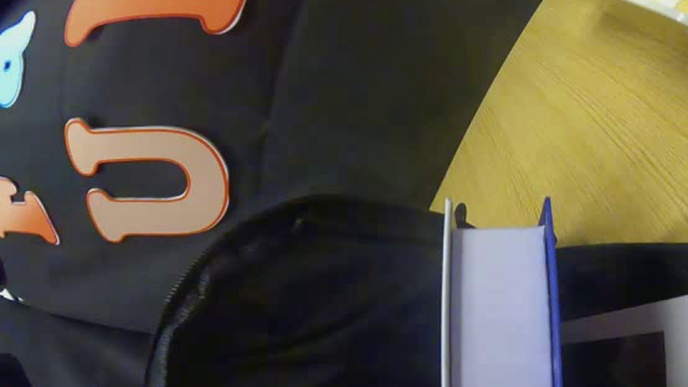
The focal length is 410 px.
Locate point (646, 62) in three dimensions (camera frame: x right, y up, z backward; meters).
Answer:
(0.227, 0.143, -0.249)

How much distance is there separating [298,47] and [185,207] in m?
0.373

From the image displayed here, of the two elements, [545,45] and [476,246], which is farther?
[545,45]

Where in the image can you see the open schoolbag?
(313, 324)

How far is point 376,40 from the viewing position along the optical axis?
1.697ft

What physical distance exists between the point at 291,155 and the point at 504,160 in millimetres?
334

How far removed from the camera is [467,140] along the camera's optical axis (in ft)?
2.062

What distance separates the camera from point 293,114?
1.952 ft

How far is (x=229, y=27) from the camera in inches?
18.90

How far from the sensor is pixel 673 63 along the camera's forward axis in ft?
0.709

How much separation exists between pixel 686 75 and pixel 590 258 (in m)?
0.177

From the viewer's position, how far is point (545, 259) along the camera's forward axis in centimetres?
11.7

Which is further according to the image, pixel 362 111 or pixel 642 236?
pixel 362 111

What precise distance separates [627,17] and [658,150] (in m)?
0.179

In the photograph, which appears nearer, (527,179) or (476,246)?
(476,246)

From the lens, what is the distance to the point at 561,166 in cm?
34.5

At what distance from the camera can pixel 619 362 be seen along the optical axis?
16.3 cm

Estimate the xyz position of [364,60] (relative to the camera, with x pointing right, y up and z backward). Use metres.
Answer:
(0.013, 0.212, -0.539)

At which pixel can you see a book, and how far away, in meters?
(499, 373), 0.099 meters
